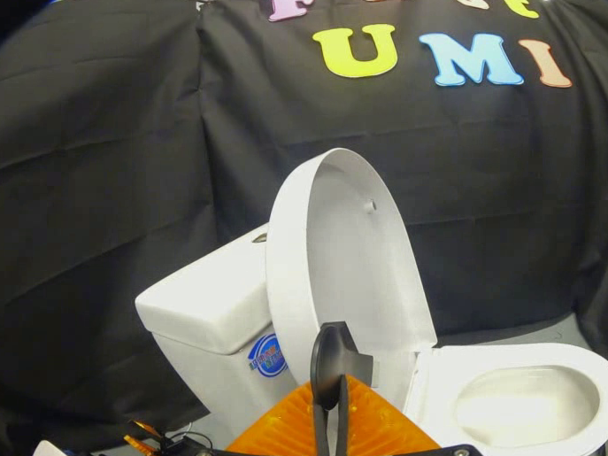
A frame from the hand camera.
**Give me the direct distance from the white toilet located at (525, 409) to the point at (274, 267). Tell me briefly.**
Close to 440 millimetres.

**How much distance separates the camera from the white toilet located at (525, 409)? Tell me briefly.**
231 millimetres from the camera.

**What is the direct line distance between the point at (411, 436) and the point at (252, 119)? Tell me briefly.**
Estimated: 1079 millimetres.

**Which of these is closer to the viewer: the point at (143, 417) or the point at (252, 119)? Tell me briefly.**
The closer one is the point at (143, 417).

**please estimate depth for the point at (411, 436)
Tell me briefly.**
Approximately 70 millimetres.

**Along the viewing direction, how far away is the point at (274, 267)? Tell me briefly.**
Looks like 157 millimetres.

